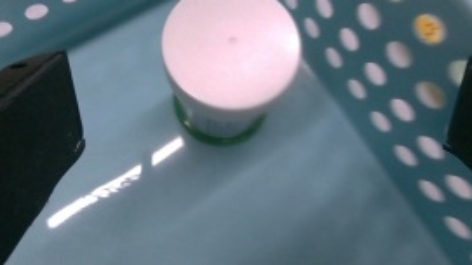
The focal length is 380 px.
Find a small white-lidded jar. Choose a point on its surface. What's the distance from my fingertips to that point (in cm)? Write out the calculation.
Where the fingertips would meet: pixel (255, 84), depth: about 10.8 cm
Small white-lidded jar: pixel (230, 56), depth: about 10.8 cm
Ahead = object depth - fingertip depth = 10.8 - 10.8 = 0.0 cm
Right of the fingertips: about -0.7 cm
Down from the fingertips: about -0.8 cm
Straight-line distance = sqrt(ahead^2 + right^2 + down^2) = sqrt(0.0^2 + (-0.7)^2 + (-0.8)^2) = 1.1 cm
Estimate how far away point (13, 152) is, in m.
0.07
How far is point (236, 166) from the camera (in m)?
0.15
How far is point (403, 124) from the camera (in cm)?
13.0
